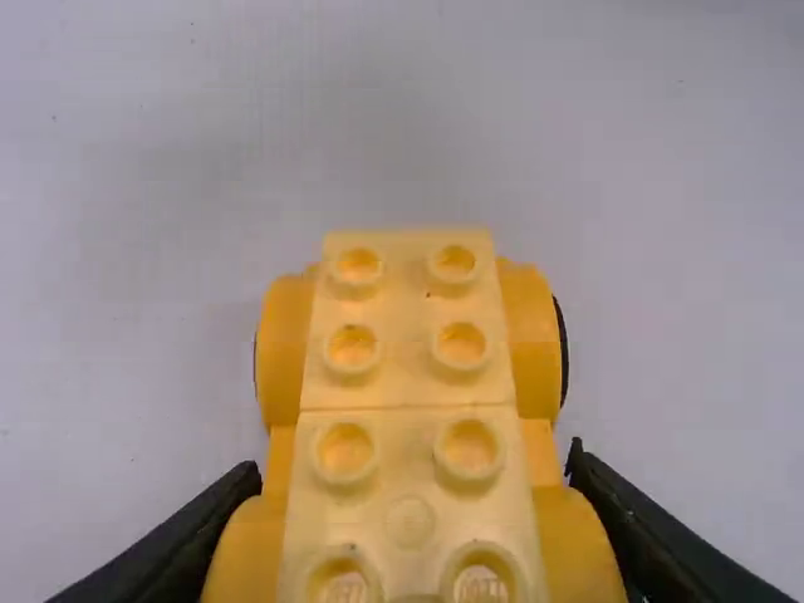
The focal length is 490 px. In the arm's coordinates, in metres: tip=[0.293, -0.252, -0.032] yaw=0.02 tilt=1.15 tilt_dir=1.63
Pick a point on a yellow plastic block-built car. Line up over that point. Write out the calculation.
Yellow plastic block-built car: at (408, 459)
Where the gripper would land: (415, 484)
Gap right in the picture ≈ 0.002 m
Gap up in the picture ≈ -0.008 m (measured in the arm's xy plane; from this camera angle, the point appears above the landing spot)
Picture right, in the arm's axes = (cos(yaw), sin(yaw)) = (cos(0.02), sin(0.02)) = (1.000, 0.020)
Picture up, in the arm's axes = (-sin(yaw), cos(yaw)) = (-0.020, 1.000)
Move = gap right * picture right + gap up * picture up = 0.002 * (1.000, 0.020) + (-0.008) * (-0.020, 1.000) = (0.002, -0.008) m
Target = tip + move = (0.293, -0.252) + (0.002, -0.008) = (0.295, -0.260) m
Distance to move = sqrt(0.002^2 + (-0.008)^2) = 0.008 m
Lined up before moving (within 0.02 m)? 0.008 < 0.02, so yes
